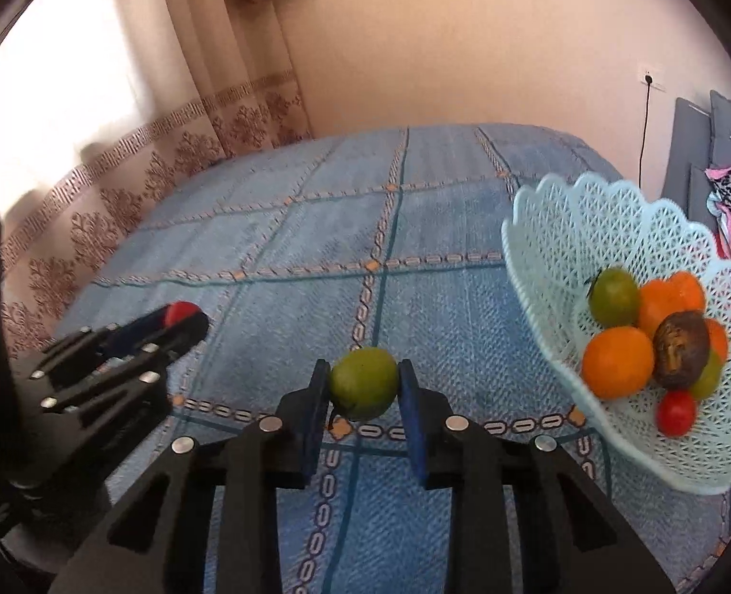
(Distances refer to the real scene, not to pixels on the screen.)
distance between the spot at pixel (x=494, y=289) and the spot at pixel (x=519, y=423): 9.2 centimeters
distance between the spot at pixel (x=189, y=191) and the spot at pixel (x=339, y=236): 40.8 centimeters
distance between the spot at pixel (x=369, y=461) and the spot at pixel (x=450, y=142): 42.0 centimeters
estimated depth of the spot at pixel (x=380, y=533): 10.0 centimeters
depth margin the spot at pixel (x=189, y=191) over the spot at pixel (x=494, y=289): 28.7 centimeters
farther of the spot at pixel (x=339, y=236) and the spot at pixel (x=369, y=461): the spot at pixel (x=339, y=236)
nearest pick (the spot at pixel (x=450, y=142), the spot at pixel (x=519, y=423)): the spot at pixel (x=519, y=423)
